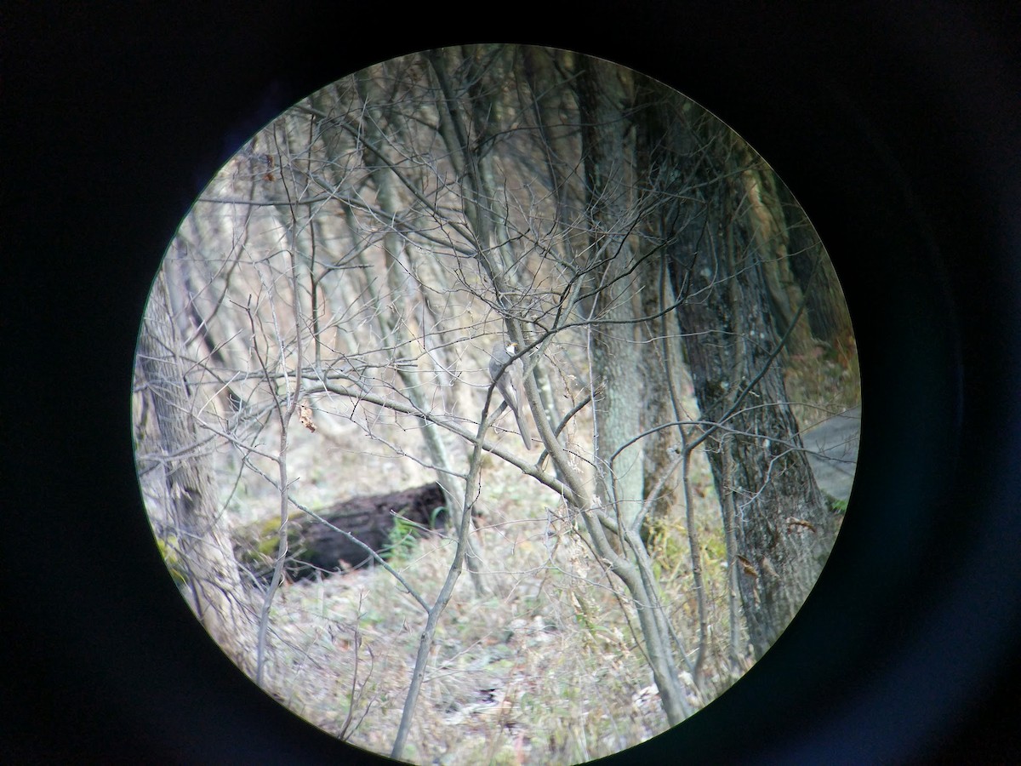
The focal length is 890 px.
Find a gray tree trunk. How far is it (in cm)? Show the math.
Pixel: (737, 368)
Endpoints: (684, 111), (786, 625)
Size in the image = √((786 − 684)² + (625 − 111)²) = 524 px
Real size ≈ 174.0 cm
Distance = focal length × real size / size in the image = 890 × 174.0 / 524 = 295.5 cm
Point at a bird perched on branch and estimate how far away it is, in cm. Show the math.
Pixel: (509, 383)
Endpoints: (499, 343), (527, 448)
Size in the image = √((527 − 499)² + (448 − 343)²) = 109 px
Real size ≈ 34.2 cm
Distance = focal length × real size / size in the image = 890 × 34.2 / 109 = 279.2 cm
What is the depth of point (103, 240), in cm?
271.2
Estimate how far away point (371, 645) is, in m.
2.85
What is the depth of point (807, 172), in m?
2.98
